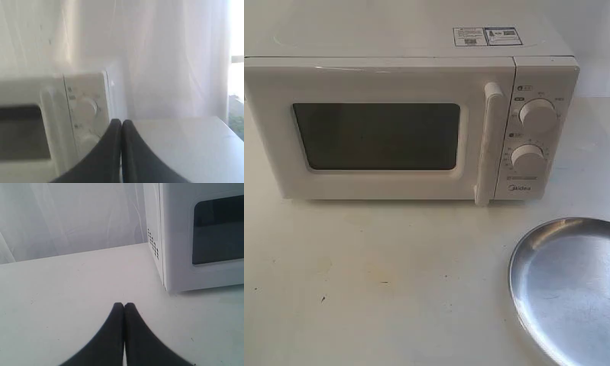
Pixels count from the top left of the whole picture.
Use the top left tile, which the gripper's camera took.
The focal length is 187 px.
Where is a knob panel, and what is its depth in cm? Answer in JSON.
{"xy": [84, 84], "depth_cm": 36.6}
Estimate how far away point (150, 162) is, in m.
0.072
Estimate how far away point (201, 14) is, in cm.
71.4
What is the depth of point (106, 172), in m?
0.063
